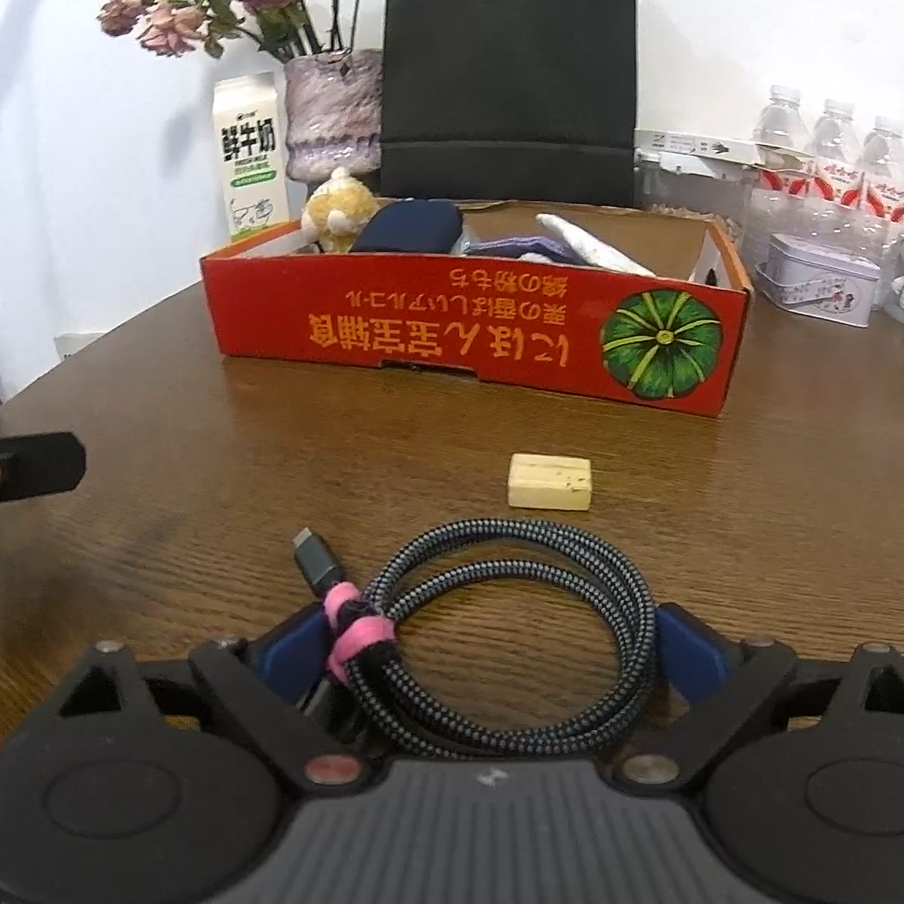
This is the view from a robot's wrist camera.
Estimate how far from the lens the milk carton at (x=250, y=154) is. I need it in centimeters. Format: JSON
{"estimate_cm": 45.2}
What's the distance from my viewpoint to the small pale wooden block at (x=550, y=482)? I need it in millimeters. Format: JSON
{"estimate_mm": 201}
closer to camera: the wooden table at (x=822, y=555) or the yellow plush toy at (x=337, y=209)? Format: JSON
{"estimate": "wooden table"}
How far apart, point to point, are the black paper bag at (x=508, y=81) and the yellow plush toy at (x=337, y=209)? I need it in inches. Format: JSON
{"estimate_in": 8.5}
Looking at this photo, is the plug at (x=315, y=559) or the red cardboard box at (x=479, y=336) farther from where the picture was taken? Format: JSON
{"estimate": "red cardboard box"}
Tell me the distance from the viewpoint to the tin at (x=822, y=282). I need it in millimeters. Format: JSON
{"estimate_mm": 396}
